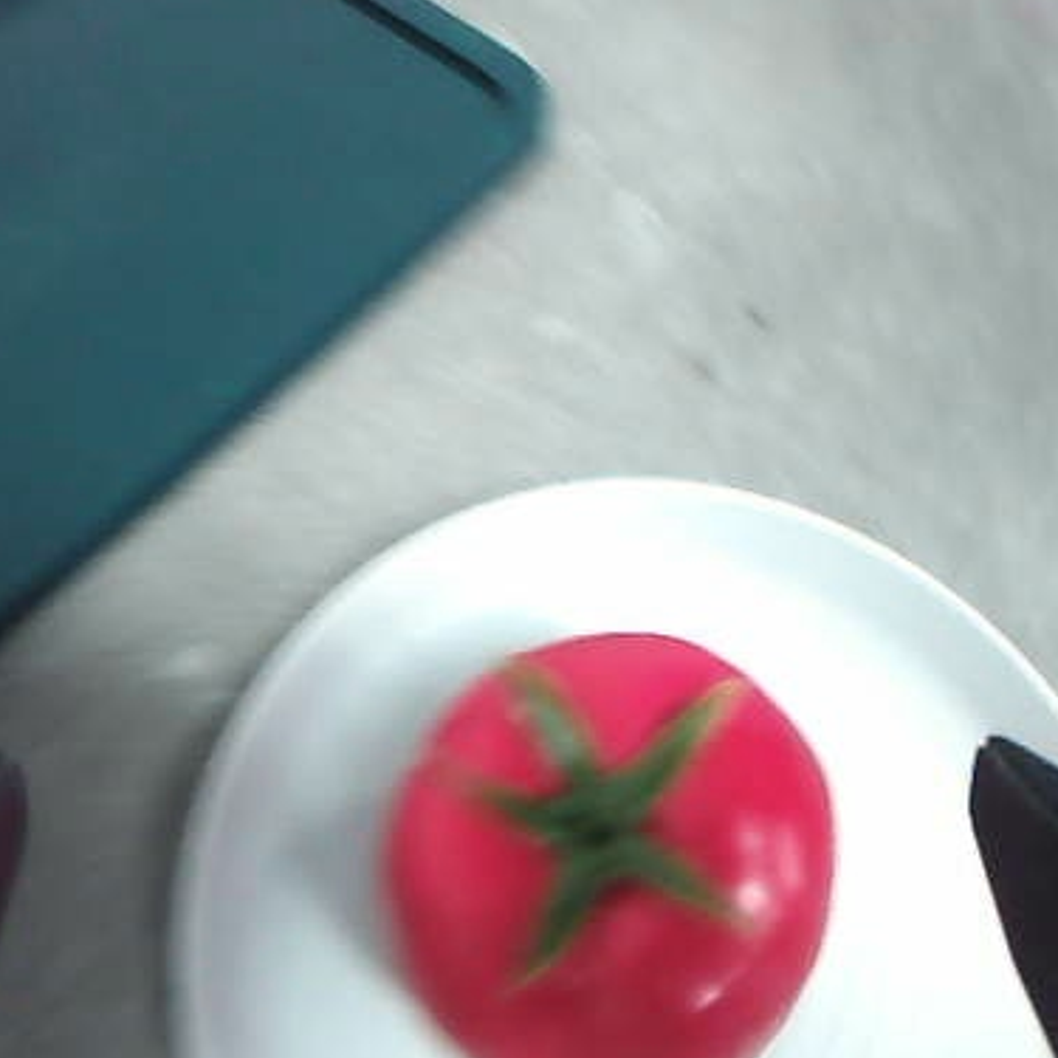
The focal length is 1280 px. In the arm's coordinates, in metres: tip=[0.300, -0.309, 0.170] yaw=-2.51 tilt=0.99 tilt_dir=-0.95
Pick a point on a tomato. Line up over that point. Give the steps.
Tomato: pixel (610, 850)
Spot straight below the gripper: (508, 1027)
Gap right in the image ≈ 0.016 m
Gap up in the image ≈ 0.023 m
Image right, in the arm's axes = (cos(yaw), sin(yaw)) = (cos(-2.51), sin(-2.51)) = (-0.807, -0.590)
Image up, in the arm's axes = (-sin(yaw), cos(yaw)) = (0.590, -0.807)
Move = gap right * image right + gap up * image up = 0.016 * (-0.807, -0.590) + 0.023 * (0.590, -0.807) = (0.001, -0.028) m
Target = tip + move = (0.300, -0.309) + (0.001, -0.028) = (0.301, -0.337) m
Length of the move = sqrt(0.001^2 + (-0.028)^2) = 0.028 m
Lined up before moving (within 0.02 m)? 0.028 >= 0.02, so no
